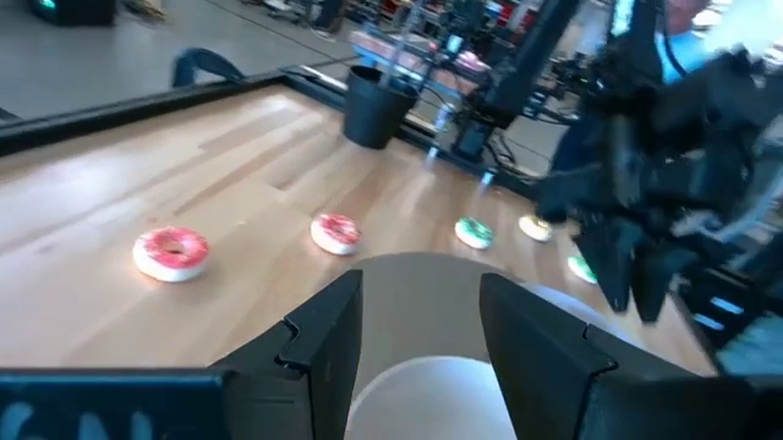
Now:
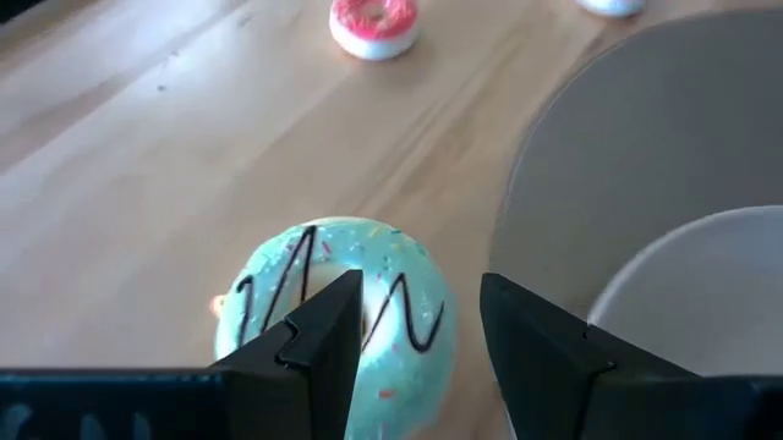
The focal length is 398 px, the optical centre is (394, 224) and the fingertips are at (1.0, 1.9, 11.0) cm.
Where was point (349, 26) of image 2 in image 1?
[154, 257]
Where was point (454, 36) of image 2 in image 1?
[236, 266]
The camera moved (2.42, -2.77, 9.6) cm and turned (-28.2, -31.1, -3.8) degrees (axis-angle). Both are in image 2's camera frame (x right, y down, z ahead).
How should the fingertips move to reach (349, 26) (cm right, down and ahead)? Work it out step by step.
Match in image 1: (154, 257)
Lens distortion: small
Without the rotation = (154, 257) rotated by (28.2, 31.1, 3.8) degrees = (394, 49)
Disparity in x = 394 - 349 = 45 px
Pixels from centre = 394 - 394 = 0 px
Depth = (focal length × move right - pixels from centre × move ahead) / disparity = (398 × 2.42 - 0 × 9.6) / 45 = (963.16 - 0) / 45 = 963.16 / 45 = 21.4 cm
Right of the camera ≈ -2.5 cm
Down from the camera ≈ -10.8 cm
From the fingertips = (right, down, depth) - fingertips = (-2.5, -10.8, 21.4) - (1.0, 1.9, 11.0) = (-3.5, -12.7, 10.4) cm
Is that point where the fingertips would close? no
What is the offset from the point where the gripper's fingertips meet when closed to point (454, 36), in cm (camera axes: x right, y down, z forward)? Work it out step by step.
Match in image 1: (236, 266)
Lens distortion: small, but there's too little parallax to triangulate reliably
Estimated depth ≈ 23.9 cm
Right of the camera = (x - centre x) × depth / focal length = (454 - 394) × 23.9 / 398 = 3.6 cm
Down from the camera = (y - centre y) × depth / focal length = (36 - 224) × 23.9 / 398 = -11.3 cm
From the fingertips = (right, down, depth) - fingertips = (3.6, -11.3, 23.9) - (1.0, 1.9, 11.0) = (2.6, -13.2, 12.9) cm
Is that point where the fingertips would close? no
